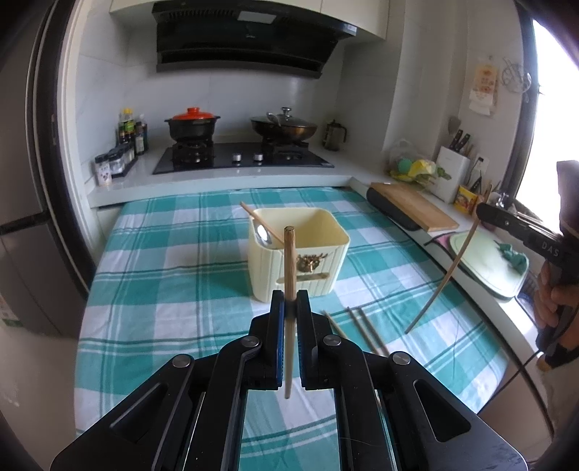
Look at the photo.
The spot at pixel [347, 67] is how far from the camera?
Answer:
roughly 1025 mm
Need to know the nearer one: the wooden cutting board at [416, 210] or the knife block at [452, 170].
Answer:
the wooden cutting board
Guess how far the metal spoon at [263, 234] is from the lens.
Answer:
roughly 383 mm
How far away does the wok at [284, 127] sit from the point where this was shot?
Answer:
roughly 847 mm
Need the closer of the red-lidded pot at [194, 121] and the gas hob at [242, 158] to the camera.
Answer:
the red-lidded pot
in the picture how much farther away the teal checked tablecloth at [163, 261] is than the spot at pixel [352, 363]
Answer:
roughly 379 mm
Camera-to-spot at pixel [429, 131] range?
Answer:
roughly 848 mm
